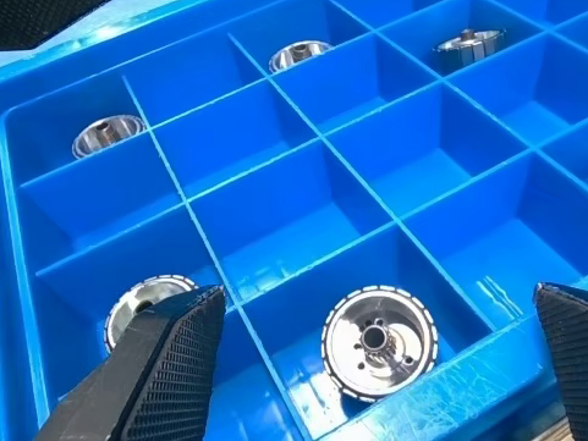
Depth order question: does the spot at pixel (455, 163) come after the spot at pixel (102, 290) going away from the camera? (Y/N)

Y

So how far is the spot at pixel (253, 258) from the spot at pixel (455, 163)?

9.9 cm

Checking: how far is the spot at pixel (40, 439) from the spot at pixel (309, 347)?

11.7 cm

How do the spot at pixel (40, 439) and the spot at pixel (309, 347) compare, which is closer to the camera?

the spot at pixel (40, 439)

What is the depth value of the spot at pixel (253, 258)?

19.8 cm

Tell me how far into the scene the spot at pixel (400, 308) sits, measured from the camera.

14.8 cm

